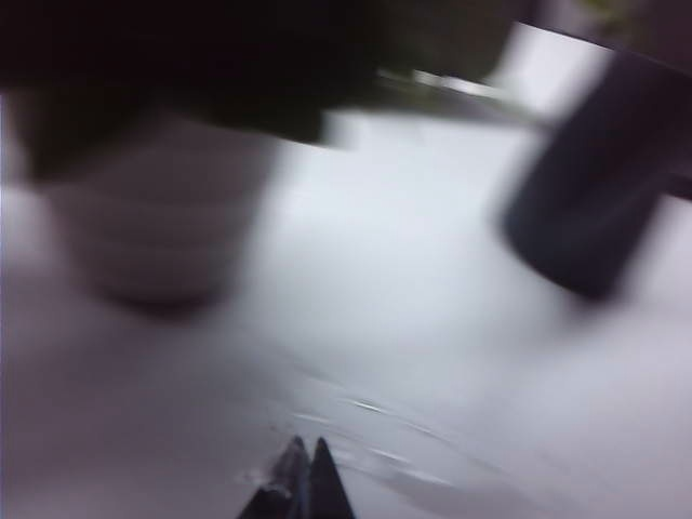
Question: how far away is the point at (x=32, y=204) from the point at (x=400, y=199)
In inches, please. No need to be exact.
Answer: The segment joining the point at (x=400, y=199) and the point at (x=32, y=204) has a length of 11 inches.

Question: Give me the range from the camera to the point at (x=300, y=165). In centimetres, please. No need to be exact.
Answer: In camera coordinates, the point at (x=300, y=165) has a depth of 44 centimetres.

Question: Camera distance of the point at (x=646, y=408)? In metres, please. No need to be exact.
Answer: The distance from the camera to the point at (x=646, y=408) is 0.32 metres.

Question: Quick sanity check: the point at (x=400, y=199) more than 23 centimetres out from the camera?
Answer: yep

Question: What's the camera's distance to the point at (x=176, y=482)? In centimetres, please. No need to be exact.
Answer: From where the picture was taken, the point at (x=176, y=482) is about 20 centimetres away.

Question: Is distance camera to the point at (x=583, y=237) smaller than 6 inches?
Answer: nope

